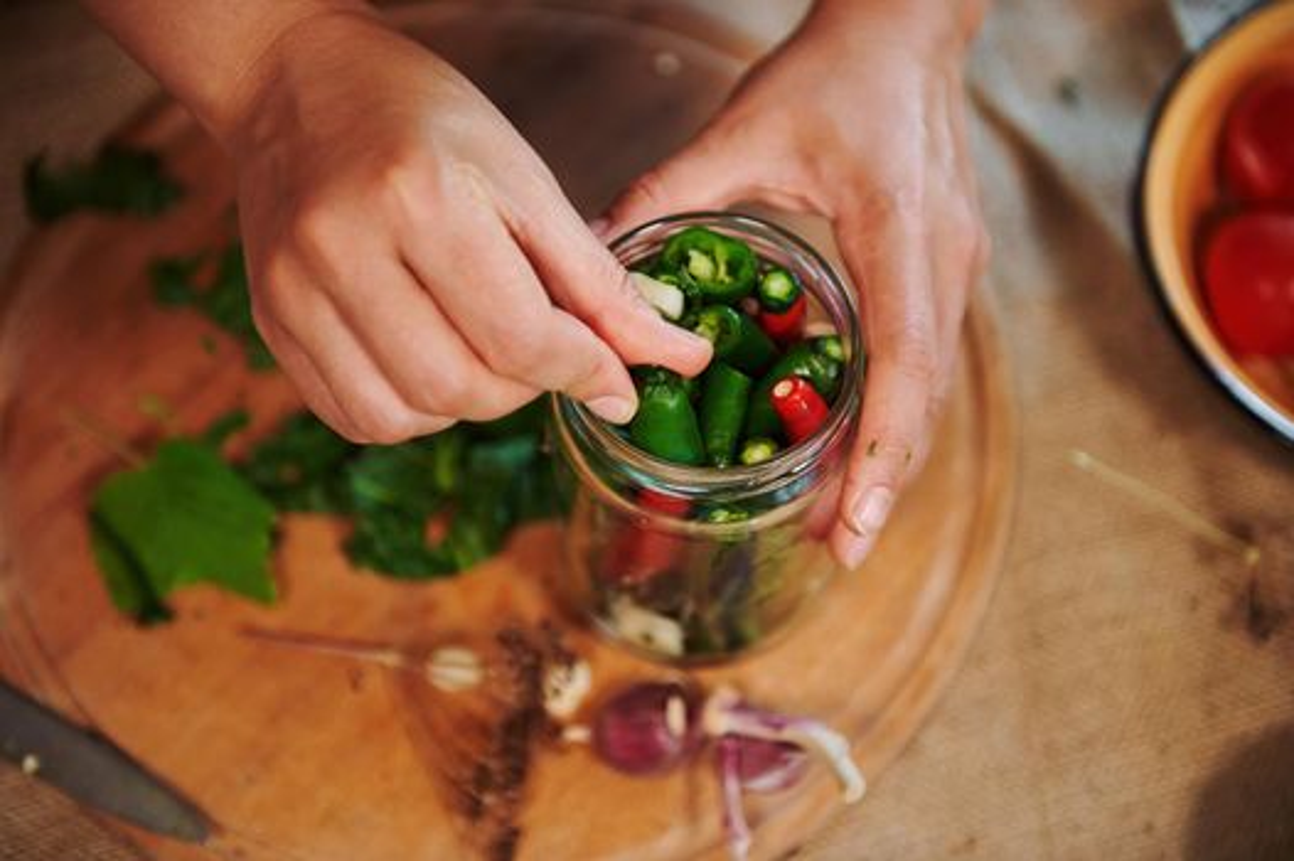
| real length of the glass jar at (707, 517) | 13cm |
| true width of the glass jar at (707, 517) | 8cm |
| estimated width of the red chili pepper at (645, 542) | 2cm |
